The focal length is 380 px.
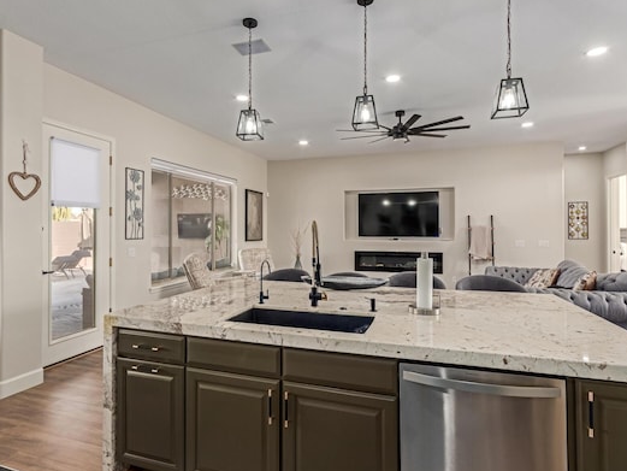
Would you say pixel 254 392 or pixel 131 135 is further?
pixel 131 135

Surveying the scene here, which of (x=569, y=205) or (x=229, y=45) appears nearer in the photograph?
(x=229, y=45)

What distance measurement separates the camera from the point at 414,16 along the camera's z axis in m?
2.94

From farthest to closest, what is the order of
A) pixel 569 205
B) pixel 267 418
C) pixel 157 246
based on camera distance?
pixel 569 205, pixel 157 246, pixel 267 418

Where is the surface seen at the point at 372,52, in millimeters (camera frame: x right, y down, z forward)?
(532, -1670, 3533)

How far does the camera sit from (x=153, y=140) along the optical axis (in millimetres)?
5130

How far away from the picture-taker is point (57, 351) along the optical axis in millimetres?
3807

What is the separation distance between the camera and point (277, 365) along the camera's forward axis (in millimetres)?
1808

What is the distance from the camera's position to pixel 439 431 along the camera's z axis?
1575 mm

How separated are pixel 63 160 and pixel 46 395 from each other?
2.24 meters

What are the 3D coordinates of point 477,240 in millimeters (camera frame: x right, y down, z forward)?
(3085, 90, 7421)

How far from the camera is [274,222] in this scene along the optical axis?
344 inches

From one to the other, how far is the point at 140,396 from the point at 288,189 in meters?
6.88

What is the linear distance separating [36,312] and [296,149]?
5314 millimetres

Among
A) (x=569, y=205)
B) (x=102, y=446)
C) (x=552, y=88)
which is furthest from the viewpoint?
(x=569, y=205)

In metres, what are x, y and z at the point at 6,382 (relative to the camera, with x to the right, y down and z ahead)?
(-2.54, 1.21, 3.08)

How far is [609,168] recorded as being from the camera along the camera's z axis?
315 inches

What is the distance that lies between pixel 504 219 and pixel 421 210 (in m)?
1.51

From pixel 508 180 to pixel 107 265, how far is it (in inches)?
272

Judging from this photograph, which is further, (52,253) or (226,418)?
(52,253)

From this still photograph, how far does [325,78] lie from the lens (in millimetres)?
4148

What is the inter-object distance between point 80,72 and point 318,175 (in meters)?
5.23

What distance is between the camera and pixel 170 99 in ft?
15.4
